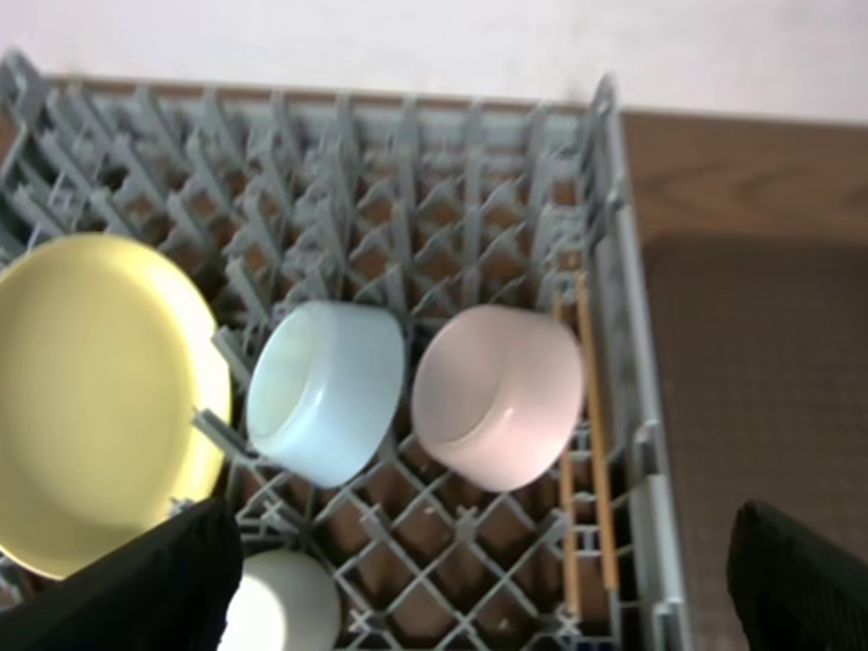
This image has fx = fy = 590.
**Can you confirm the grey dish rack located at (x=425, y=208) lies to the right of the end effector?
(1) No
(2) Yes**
1

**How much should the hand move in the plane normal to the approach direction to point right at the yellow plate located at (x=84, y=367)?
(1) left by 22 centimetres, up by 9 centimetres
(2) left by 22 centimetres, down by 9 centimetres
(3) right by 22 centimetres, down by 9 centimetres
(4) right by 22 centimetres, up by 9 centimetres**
2

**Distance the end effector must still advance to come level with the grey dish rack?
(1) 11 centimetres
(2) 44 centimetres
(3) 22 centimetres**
2

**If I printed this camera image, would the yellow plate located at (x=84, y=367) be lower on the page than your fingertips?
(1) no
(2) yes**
1

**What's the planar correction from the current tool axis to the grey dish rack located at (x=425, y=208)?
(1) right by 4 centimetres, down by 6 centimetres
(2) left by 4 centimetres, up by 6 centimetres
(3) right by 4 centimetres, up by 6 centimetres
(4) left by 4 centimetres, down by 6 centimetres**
4

